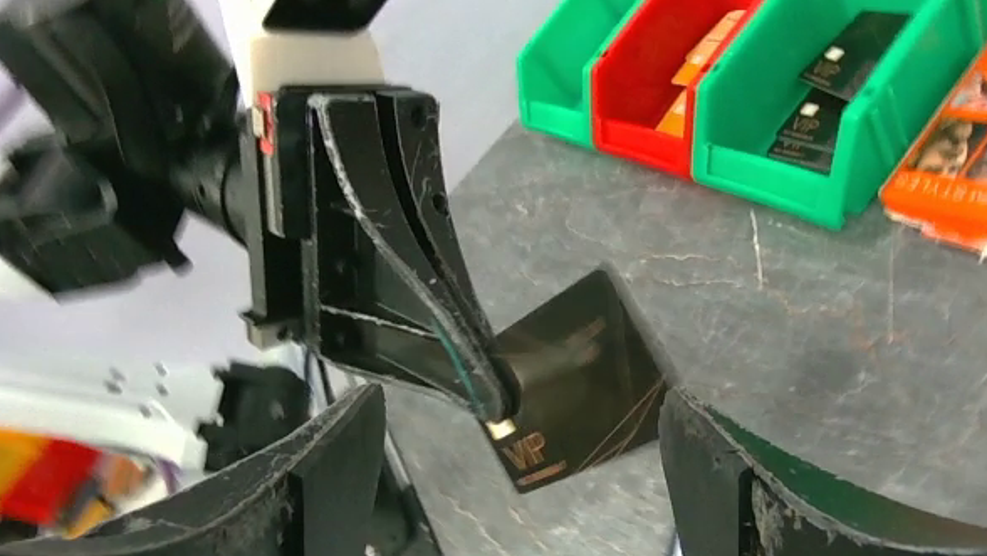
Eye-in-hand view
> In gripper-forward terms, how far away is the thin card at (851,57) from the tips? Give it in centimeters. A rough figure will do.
34 cm forward.
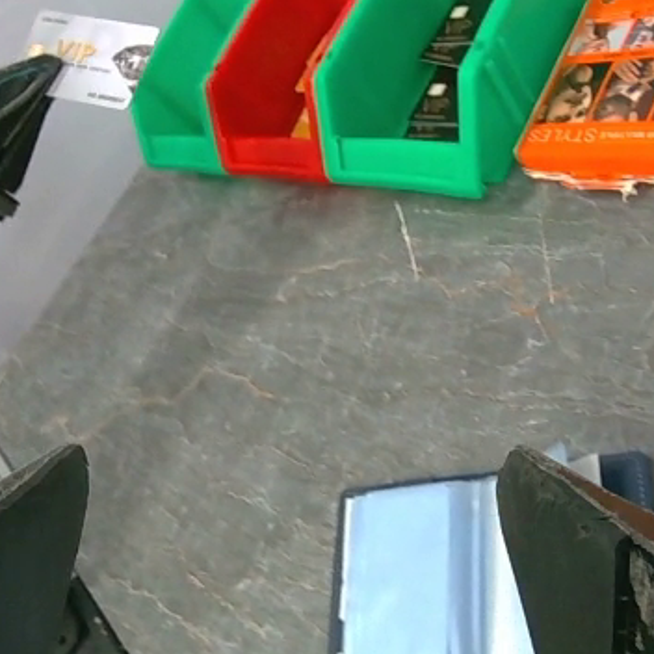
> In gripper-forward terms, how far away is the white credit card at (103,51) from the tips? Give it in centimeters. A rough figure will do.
33 cm forward.
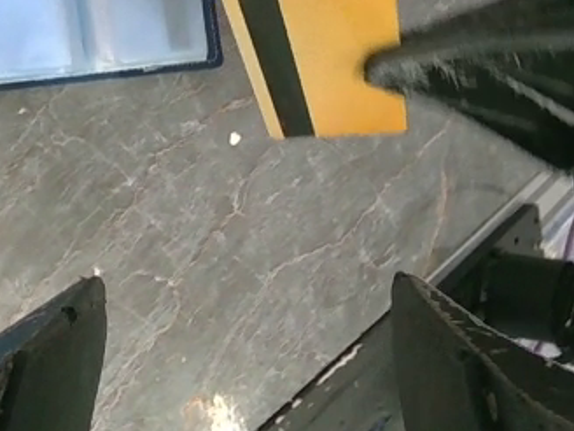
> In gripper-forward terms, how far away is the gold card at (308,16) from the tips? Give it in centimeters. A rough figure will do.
10 cm forward.
